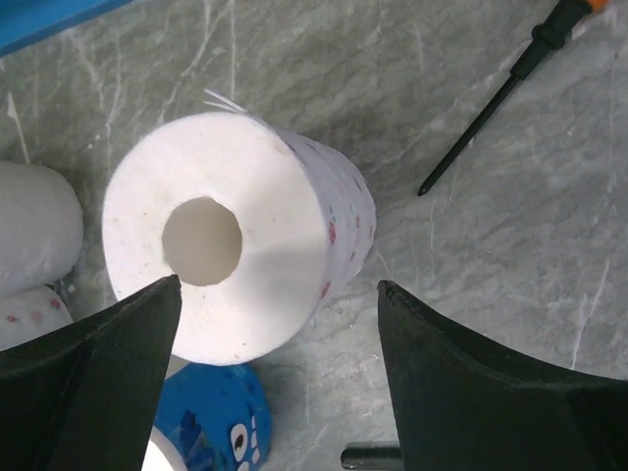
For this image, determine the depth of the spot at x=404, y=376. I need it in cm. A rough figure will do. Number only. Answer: 11
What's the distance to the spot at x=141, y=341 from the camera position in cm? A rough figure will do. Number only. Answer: 11
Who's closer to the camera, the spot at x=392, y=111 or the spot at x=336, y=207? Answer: spot at x=336, y=207
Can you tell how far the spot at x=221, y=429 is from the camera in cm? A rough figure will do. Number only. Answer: 25
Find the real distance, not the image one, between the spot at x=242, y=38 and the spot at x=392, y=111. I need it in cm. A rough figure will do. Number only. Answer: 11
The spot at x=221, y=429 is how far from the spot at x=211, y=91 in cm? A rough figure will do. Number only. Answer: 22
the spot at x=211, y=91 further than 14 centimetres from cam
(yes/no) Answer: Yes
